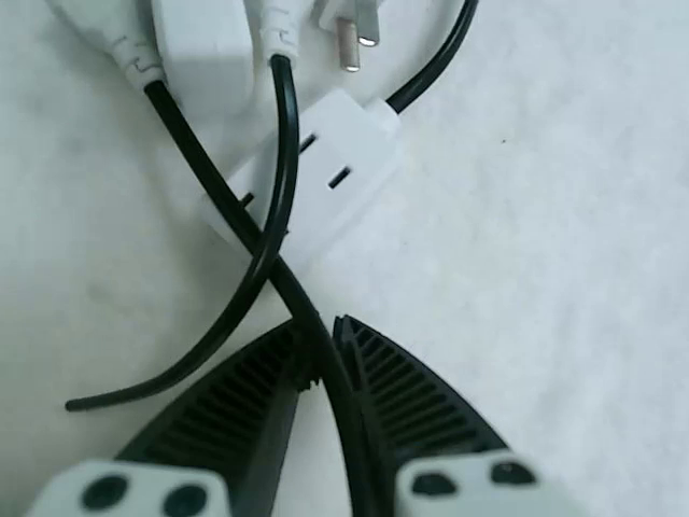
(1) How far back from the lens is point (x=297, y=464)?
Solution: 0.130 m
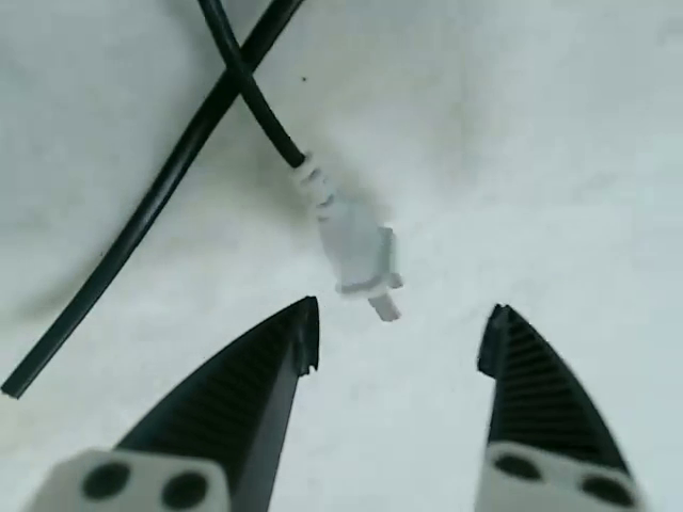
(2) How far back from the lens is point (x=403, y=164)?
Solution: 0.139 m
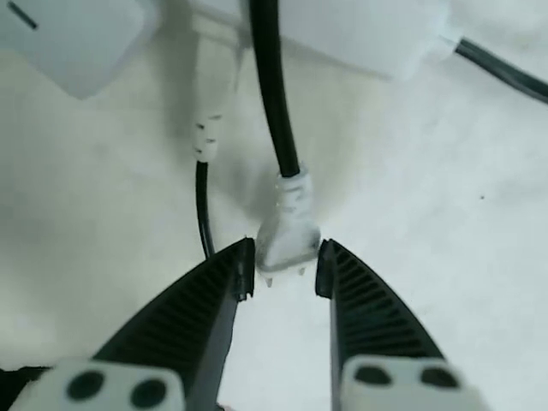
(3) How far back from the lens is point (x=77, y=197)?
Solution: 0.132 m
